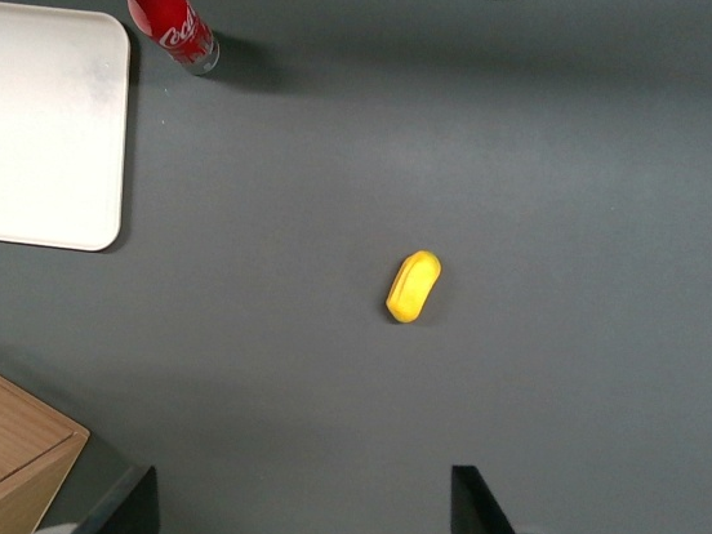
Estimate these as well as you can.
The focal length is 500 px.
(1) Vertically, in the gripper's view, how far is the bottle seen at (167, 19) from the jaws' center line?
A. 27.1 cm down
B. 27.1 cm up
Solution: B.
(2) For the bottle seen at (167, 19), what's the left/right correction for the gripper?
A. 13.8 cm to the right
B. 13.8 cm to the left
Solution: B.
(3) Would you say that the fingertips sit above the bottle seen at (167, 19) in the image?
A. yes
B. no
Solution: B.
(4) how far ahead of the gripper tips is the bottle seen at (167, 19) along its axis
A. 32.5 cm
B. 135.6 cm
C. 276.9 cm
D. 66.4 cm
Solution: A.
